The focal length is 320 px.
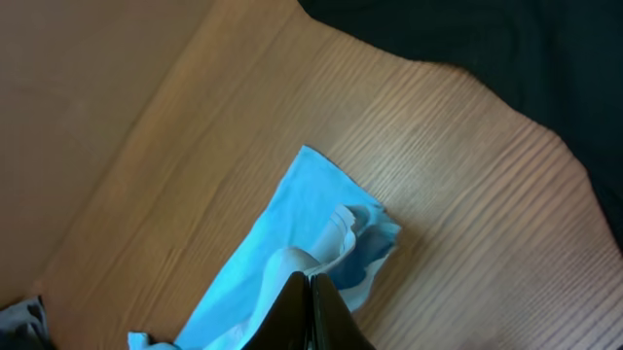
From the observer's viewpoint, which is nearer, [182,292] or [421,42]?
[421,42]

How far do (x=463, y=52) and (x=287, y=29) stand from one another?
267 millimetres

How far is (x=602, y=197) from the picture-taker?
0.31 meters

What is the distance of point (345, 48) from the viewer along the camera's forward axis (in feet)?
1.48

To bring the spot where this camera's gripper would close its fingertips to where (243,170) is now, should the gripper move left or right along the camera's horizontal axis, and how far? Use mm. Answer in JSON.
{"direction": "left", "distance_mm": 103}

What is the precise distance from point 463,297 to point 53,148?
68.3 cm

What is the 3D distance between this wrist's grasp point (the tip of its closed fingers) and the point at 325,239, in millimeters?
332

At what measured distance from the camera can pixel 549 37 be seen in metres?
0.33

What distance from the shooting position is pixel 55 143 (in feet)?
1.80

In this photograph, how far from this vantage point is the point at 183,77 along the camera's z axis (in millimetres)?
589

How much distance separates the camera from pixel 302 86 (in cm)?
47.5

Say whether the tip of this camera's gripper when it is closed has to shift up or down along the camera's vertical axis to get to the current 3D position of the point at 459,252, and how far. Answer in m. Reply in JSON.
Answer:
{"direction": "down", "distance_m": 0.055}

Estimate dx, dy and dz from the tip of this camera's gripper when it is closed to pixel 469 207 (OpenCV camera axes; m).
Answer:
(0.184, 0.004, 0.264)

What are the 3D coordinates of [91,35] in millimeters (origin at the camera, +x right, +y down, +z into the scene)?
(-336, -215, 485)

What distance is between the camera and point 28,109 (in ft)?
1.60

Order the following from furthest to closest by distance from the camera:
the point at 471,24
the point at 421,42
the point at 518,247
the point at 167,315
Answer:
the point at 167,315 → the point at 421,42 → the point at 471,24 → the point at 518,247

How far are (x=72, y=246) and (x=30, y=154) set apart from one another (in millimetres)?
240

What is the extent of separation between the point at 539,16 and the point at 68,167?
0.77 meters

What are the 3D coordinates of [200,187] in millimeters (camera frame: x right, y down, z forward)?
(-185, 23, 538)

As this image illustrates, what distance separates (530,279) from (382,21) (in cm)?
35.4

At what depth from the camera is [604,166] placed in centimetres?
30.3

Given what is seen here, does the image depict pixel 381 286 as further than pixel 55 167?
No

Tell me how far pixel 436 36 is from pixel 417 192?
19.4 centimetres

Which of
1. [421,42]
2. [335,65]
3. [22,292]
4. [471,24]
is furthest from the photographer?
[22,292]

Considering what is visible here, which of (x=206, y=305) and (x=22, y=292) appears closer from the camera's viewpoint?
(x=206, y=305)

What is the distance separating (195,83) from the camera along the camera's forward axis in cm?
57.3

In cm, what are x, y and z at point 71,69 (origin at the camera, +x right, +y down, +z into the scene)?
(-37.5, -16.5, 49.4)
